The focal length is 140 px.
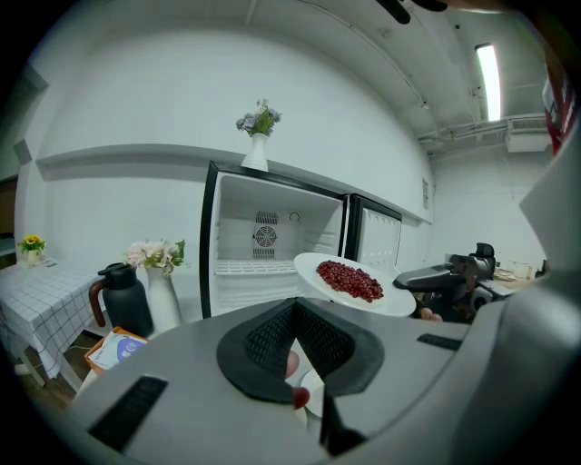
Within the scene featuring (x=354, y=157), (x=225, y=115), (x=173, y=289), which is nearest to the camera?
(x=173, y=289)

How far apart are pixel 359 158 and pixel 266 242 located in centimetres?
110.3

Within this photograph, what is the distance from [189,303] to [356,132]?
5.531 ft

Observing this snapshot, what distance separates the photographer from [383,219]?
0.506 metres

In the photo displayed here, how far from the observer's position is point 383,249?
0.527 meters

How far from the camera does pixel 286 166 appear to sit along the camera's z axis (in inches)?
31.46

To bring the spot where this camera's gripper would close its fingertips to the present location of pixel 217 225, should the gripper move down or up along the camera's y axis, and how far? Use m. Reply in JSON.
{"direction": "up", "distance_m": 0.067}

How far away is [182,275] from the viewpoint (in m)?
0.643

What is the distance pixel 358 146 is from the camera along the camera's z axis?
40.79 inches

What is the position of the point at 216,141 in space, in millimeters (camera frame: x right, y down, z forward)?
(-407, -488, 611)

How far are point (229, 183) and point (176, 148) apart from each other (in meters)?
0.631

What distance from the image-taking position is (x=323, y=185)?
1.042m

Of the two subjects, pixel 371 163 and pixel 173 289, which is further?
pixel 371 163

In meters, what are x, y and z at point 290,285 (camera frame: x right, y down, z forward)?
(-0.003, 0.254, 0.611)

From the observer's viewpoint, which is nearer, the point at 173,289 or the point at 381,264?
the point at 173,289

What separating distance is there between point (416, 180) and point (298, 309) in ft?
8.800

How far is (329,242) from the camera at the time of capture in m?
0.473

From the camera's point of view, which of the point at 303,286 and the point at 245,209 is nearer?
the point at 245,209

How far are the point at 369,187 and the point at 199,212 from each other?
1335mm

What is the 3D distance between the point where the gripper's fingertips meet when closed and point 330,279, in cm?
4.4

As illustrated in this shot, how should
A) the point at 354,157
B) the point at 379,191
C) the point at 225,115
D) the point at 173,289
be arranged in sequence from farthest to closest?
the point at 379,191, the point at 354,157, the point at 225,115, the point at 173,289

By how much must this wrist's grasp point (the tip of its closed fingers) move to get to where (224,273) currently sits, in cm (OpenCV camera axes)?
(-17.9, 5.6, 21.1)

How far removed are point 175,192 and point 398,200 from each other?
210.5 centimetres

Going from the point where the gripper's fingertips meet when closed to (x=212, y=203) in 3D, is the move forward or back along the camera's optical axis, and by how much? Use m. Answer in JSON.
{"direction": "forward", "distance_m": 0.157}

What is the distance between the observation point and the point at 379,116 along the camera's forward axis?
1206mm

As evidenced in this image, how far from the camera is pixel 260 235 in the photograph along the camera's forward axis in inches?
20.71

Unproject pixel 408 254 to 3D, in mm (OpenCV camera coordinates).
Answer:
(1934, 393, 1842)
